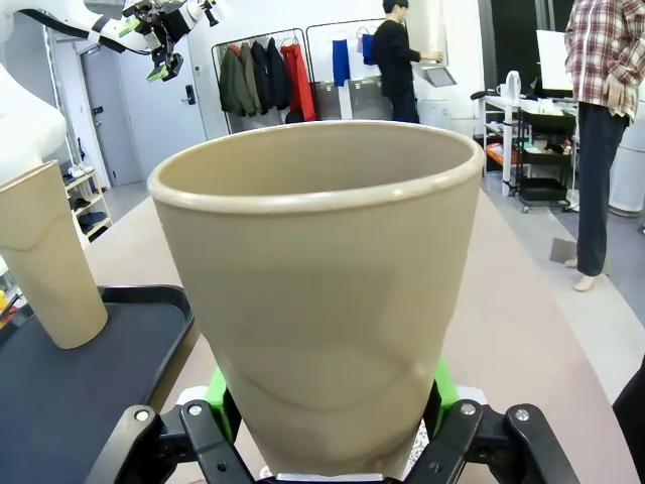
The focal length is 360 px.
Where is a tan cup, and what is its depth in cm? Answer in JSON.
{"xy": [318, 236], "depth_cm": 5.8}
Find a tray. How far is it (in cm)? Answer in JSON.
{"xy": [63, 397], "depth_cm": 22.0}
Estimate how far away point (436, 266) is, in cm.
6.8
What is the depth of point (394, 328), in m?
0.071
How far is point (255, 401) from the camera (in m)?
0.089
